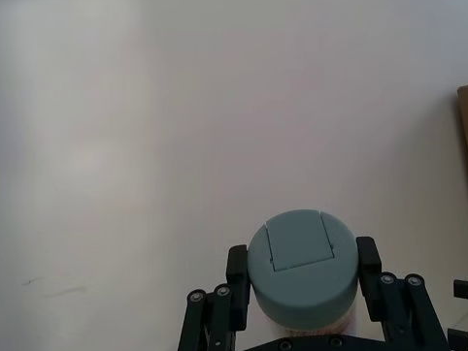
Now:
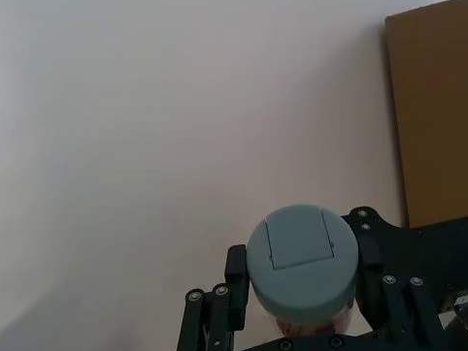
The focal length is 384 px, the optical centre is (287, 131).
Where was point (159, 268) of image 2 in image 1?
[255, 334]
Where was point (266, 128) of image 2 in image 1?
[348, 201]
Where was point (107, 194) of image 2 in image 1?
[214, 264]
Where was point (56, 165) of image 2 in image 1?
[177, 238]
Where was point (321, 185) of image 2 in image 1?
[402, 256]
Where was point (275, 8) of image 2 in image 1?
[354, 91]
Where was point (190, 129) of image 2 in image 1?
[283, 204]
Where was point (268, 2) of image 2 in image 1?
[348, 86]
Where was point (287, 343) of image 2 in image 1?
on the gripper
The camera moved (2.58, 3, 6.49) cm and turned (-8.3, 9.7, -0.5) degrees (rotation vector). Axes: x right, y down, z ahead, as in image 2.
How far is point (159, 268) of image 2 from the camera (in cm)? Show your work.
In image 1: (255, 334)
Lens distortion: small
Without the rotation = (255, 334) rotated by (8.3, -9.7, 0.5) degrees = (191, 271)
Disparity in x = 191 - 159 = 32 px
Pixels from centre = 191 - 287 = -96 px
Depth = (focal length * move right - pixels from centre * move ahead) / disparity = (384 * 2.58 - (-96) * 6.49) / 32 = (990.72 - (-623.04)) / 32 = 1613.76 / 32 = 50.4 cm
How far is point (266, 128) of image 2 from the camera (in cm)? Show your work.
In image 1: (348, 201)
Lens distortion: small
Without the rotation = (348, 201) rotated by (8.3, -9.7, 0.5) degrees = (282, 144)
Disparity in x = 282 - 266 = 16 px
Pixels from centre = 282 - 287 = -5 px
Depth = (focal length * move right - pixels from centre * move ahead) / disparity = (384 * 2.58 - (-5) * 6.49) / 16 = (990.72 - (-32.45)) / 16 = 1023.17 / 16 = 63.9 cm
